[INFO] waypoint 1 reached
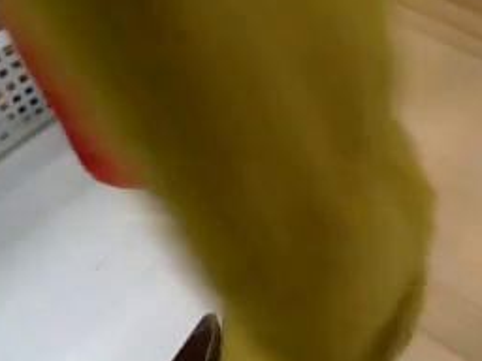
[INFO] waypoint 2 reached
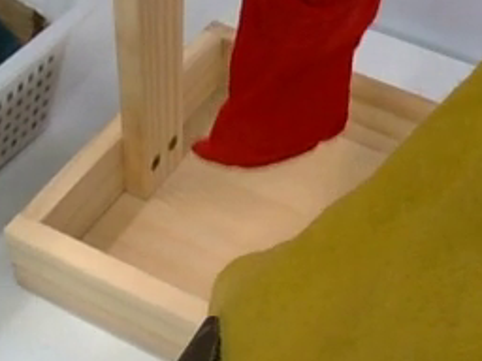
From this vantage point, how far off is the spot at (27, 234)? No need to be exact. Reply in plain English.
The depth is 401 mm.
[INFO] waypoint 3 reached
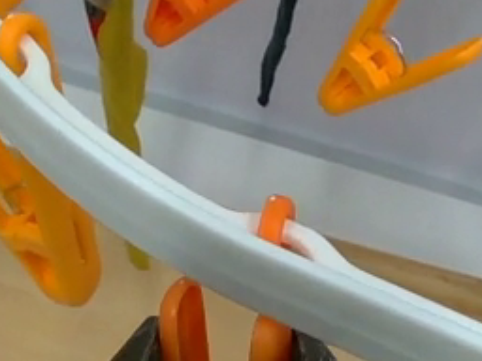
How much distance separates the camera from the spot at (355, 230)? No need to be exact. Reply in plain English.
691 mm or so.
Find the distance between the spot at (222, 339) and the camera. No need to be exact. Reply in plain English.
Looks like 585 mm.
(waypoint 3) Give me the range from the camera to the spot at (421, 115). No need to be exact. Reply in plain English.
713 mm from the camera.
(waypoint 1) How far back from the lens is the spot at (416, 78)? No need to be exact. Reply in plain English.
Roughly 506 mm.
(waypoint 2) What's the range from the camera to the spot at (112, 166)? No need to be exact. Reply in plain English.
Close to 461 mm.
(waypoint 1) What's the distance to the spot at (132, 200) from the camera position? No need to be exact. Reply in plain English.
About 498 mm.
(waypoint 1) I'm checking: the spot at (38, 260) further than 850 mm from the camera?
no
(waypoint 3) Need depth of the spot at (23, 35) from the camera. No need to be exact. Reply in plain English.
Approximately 130 mm.
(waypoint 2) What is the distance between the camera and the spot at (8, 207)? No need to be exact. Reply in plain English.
481 mm.
